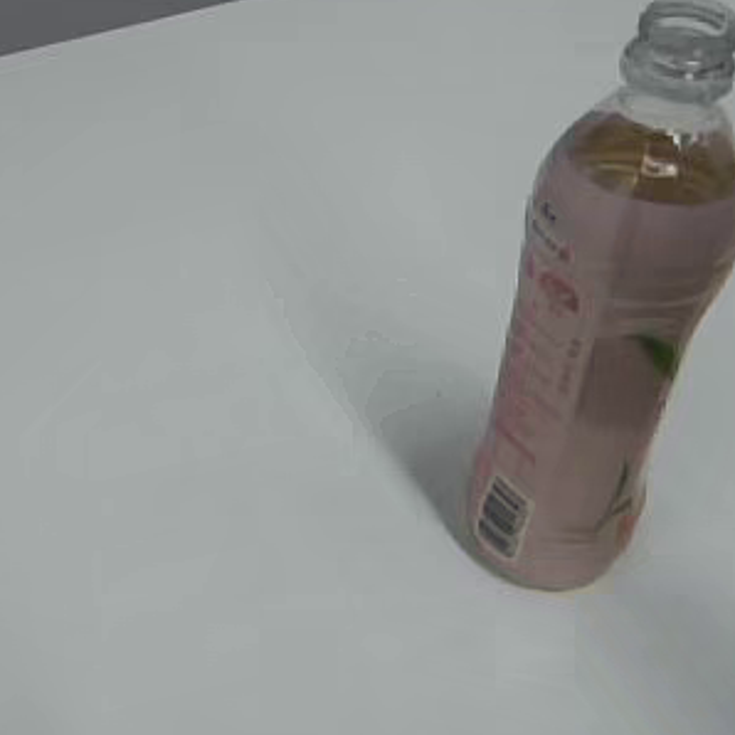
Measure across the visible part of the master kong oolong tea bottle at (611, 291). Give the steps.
True size: about 5.6 cm
Edge pixels: (520, 257), (698, 324)
Size in pixels = sqrt((698 - 520)^2 + (324 - 257)^2) = 190 px
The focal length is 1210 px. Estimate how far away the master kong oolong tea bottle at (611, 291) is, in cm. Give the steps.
Depth = focal length * true size / size in pixels = 1210 * 5.6 / 190 = 35.7 cm
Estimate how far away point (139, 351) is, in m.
0.56
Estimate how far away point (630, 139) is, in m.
0.33
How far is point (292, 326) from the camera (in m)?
0.57
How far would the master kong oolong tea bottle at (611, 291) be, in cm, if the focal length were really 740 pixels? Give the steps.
Depth = focal length * true size / size in pixels = 740 * 5.6 / 190 = 21.8 cm
